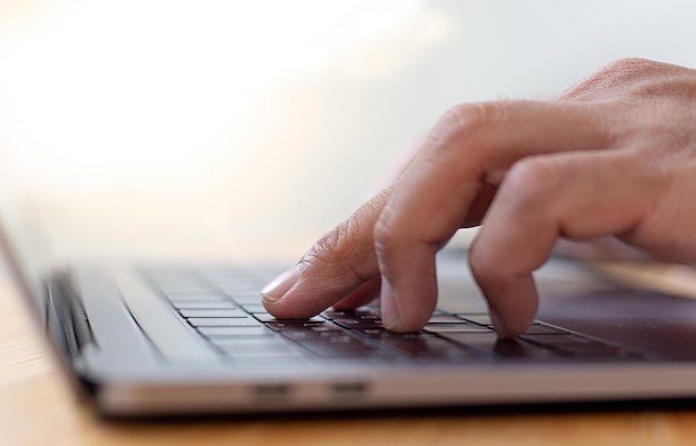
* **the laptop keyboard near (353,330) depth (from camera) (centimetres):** 34.5
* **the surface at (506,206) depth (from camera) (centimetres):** 32.2
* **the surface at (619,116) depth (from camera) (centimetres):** 35.2
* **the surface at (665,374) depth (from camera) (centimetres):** 29.3
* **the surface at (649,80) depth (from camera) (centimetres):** 37.9
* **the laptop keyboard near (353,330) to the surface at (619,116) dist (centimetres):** 9.1
